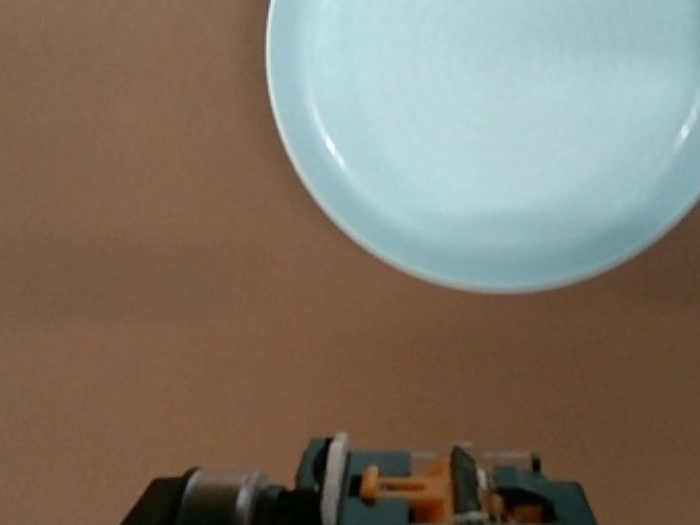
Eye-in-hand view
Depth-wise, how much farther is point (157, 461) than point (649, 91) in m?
0.098 m.
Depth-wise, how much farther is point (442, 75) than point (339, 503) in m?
0.183 m.
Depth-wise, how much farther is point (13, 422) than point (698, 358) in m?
0.054 m.
